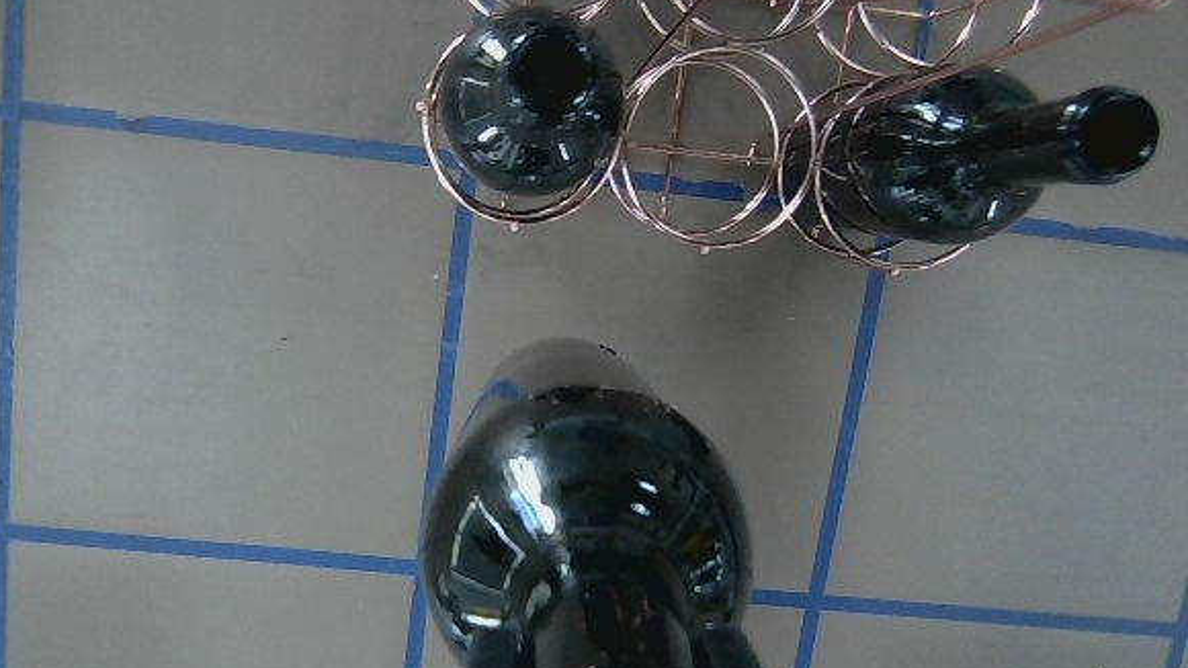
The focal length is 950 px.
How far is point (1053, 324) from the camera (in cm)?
55.4
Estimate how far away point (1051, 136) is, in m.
0.290
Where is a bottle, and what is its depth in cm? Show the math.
Position in the image: (945, 162)
Edge pixels: (960, 74), (1013, 222)
Span in pixels = √((1013 - 960)² + (222 - 74)²) = 157 px
Actual span ≈ 6.1 cm
Depth = focal length · actual span / span in pixels = 950 · 6.1 / 157 = 36.9 cm
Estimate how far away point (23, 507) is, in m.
0.544
